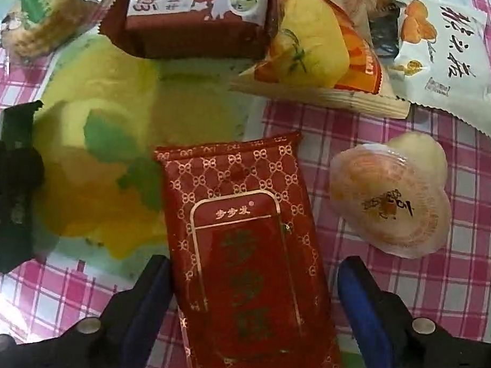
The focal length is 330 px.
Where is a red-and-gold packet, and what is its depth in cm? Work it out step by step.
Pixel: (251, 279)
Endpoints: (175, 293), (324, 268)
Size in pixels = sqrt((324 - 175)**2 + (293 - 268)**2) = 151 px
Real size ~ 5.2 cm
Distance from the camera = focal length * real size / size in pixels = 330 * 5.2 / 151 = 11.4 cm
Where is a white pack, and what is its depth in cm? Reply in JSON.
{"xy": [444, 55], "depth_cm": 12.8}
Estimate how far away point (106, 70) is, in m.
0.148
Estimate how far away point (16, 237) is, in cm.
11.3
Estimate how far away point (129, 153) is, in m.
0.135
